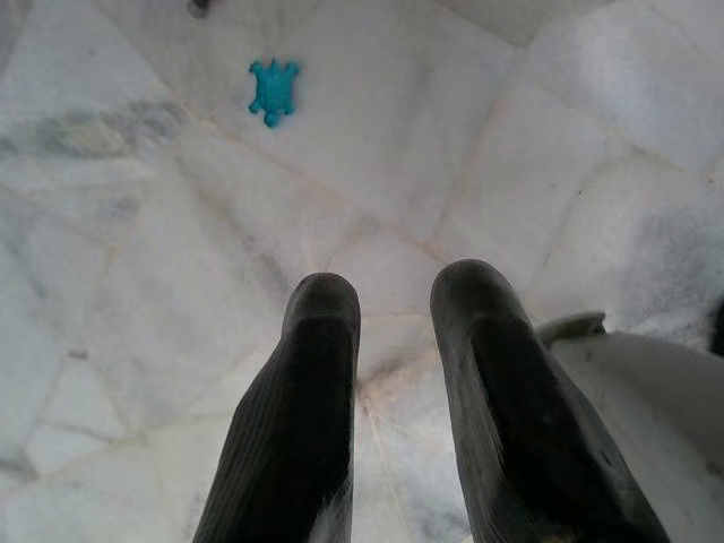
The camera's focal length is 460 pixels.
### Distance from camera to point (158, 489) minus distance to point (678, 316): what is it in cm?
~14.6 cm

### Distance from camera to point (170, 345) minus distance to point (639, 148): what is it in cm?
~12.5 cm

### Depth of point (272, 149) from the viewer in cm?
~65.3 cm

### Tell me if the floor located at (146, 226) is nearer to the camera than 39 cm. Answer yes or no.
no

### Given 140 cm, is point (391, 494) nearer the camera than that? Answer yes or no.
yes

### Quick one: depth of point (166, 509) in cm?
~72.3 cm

### What distance separates the floor located at (146, 226) from point (391, 494) in cm?
~53.8 cm

